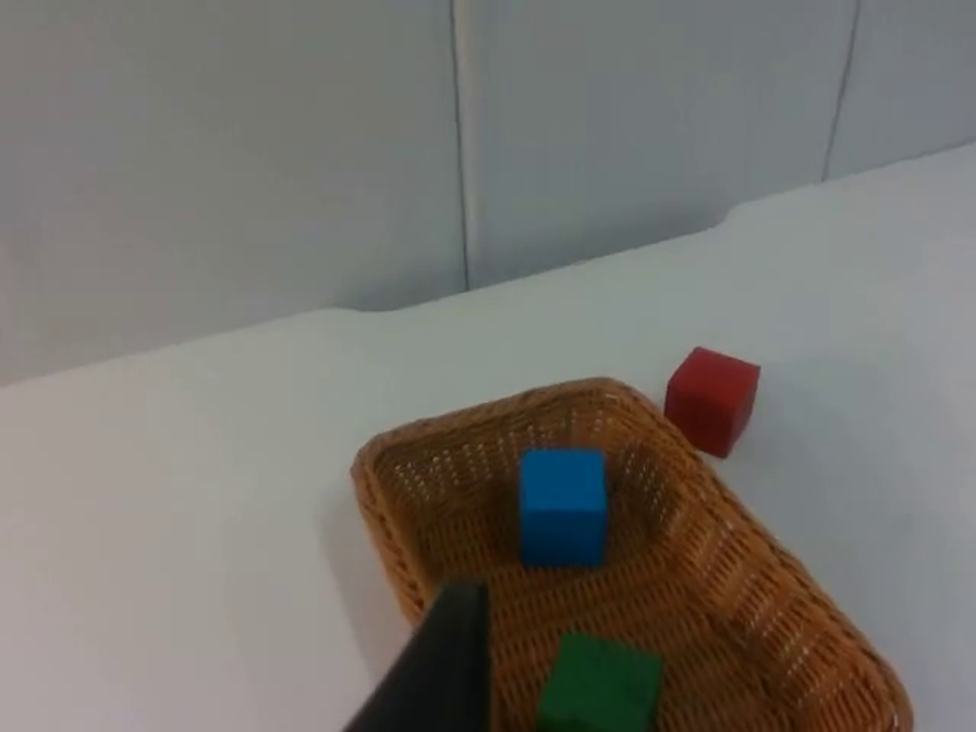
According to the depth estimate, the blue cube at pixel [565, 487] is 53.9 cm from the camera.
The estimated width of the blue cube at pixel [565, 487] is 4.8 cm.
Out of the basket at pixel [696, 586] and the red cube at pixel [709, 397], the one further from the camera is the red cube.
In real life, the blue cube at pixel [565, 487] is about 6.7 cm long.
